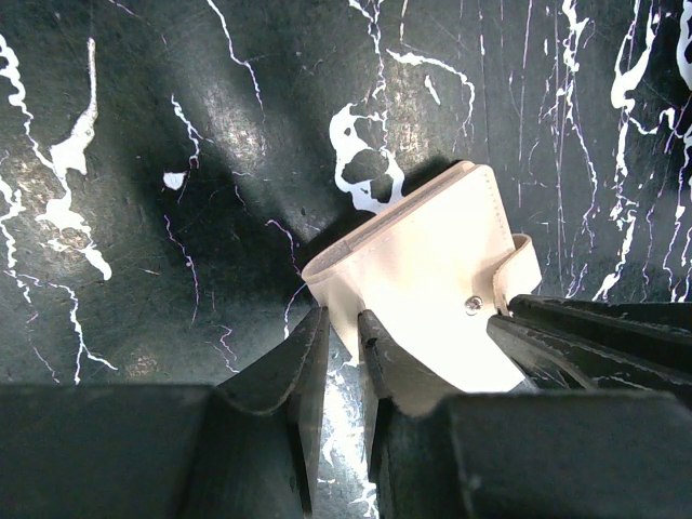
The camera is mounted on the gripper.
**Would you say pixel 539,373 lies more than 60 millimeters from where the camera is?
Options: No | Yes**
Yes

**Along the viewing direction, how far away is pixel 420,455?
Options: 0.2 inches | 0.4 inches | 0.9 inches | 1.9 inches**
1.9 inches

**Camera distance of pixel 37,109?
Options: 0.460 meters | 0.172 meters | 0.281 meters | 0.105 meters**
0.105 meters

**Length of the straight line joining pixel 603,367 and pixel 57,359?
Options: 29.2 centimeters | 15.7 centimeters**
15.7 centimeters

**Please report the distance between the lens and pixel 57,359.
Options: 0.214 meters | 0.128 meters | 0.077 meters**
0.128 meters

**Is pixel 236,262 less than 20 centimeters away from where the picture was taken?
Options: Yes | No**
Yes

